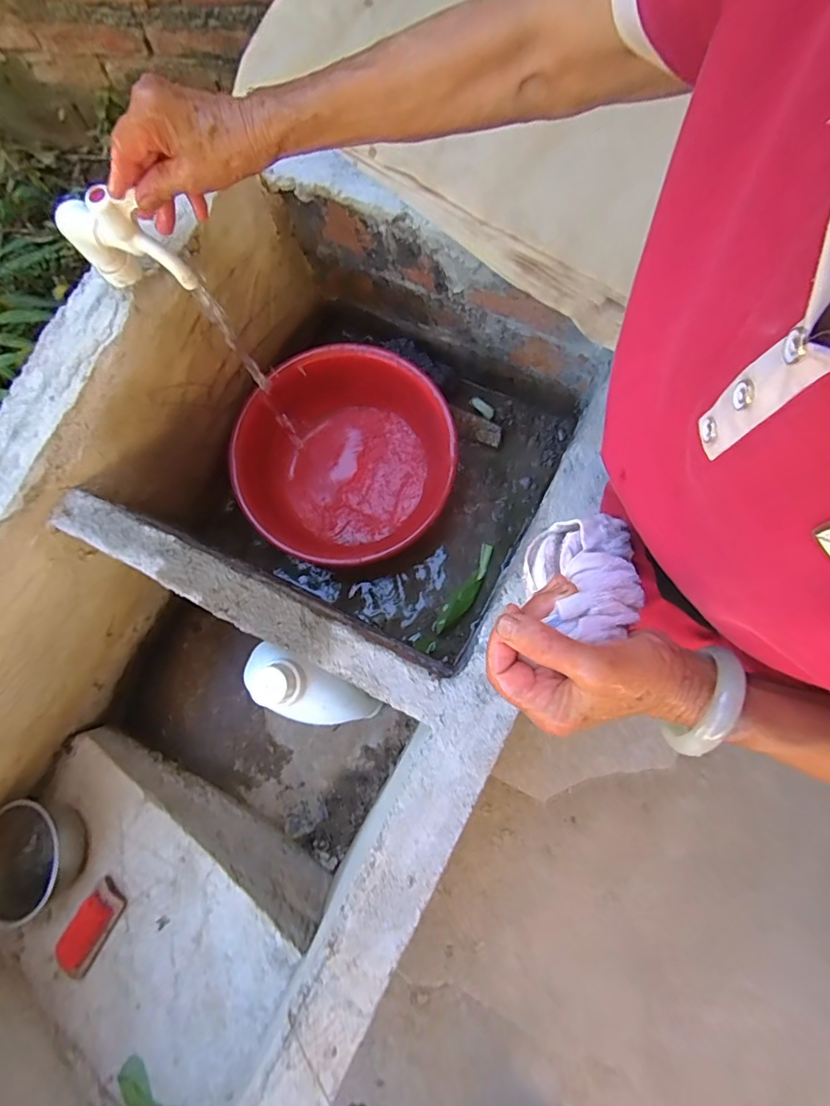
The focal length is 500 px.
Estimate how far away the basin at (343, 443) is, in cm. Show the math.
Edge pixels: (228, 456), (458, 456)
Real size ≈ 37.8 cm
Size in pixels = 458 − 228 = 230 px
Distance = focal length × real size ÷ size in pixels = 500 × 37.8 ÷ 230 = 82.2 cm
